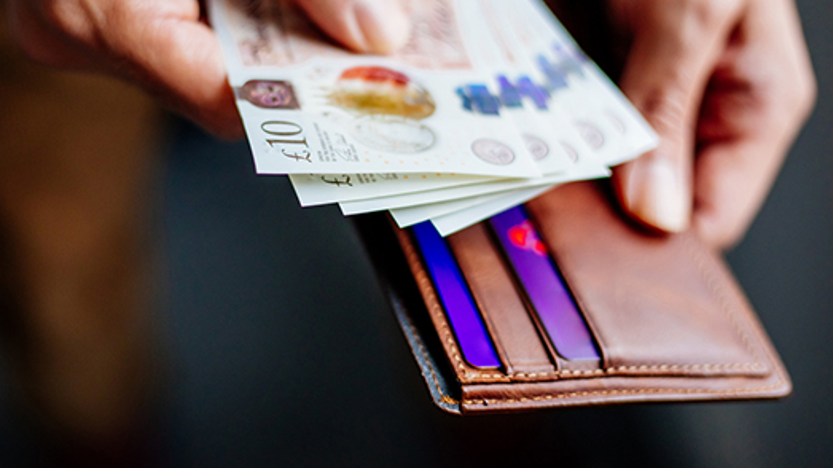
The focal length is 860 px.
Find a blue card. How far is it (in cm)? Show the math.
Position in the image: (456, 298)
Edges: (421, 223), (488, 366)
Apparent size = √((488 - 421)² + (366 - 223)²) = 158 px
Physical size ≈ 4.1 cm
Depth = focal length × physical size / apparent size = 860 × 4.1 / 158 = 22.3 cm
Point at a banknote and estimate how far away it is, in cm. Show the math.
Position in the image: (375, 185)
Edges: (293, 188), (508, 179)
Apparent size = √((508 - 293)² + (188 - 179)²) = 215 px
Physical size ≈ 5.6 cm
Depth = focal length × physical size / apparent size = 860 × 5.6 / 215 = 22.4 cm
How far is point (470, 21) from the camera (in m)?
0.297
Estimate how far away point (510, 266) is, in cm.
23.7
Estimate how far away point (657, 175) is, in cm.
27.2
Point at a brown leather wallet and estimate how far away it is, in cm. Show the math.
Position in the image: (618, 301)
Edges: (383, 285), (768, 339)
Apparent size = √((768 - 383)² + (339 - 285)²) = 389 px
Physical size ≈ 10.7 cm
Depth = focal length × physical size / apparent size = 860 × 10.7 / 389 = 23.7 cm
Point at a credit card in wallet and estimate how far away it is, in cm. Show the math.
Position in the image: (543, 285)
Edges: (504, 212), (585, 358)
Apparent size = √((585 - 504)² + (358 - 212)²) = 167 px
Physical size ≈ 4.6 cm
Depth = focal length × physical size / apparent size = 860 × 4.6 / 167 = 23.7 cm
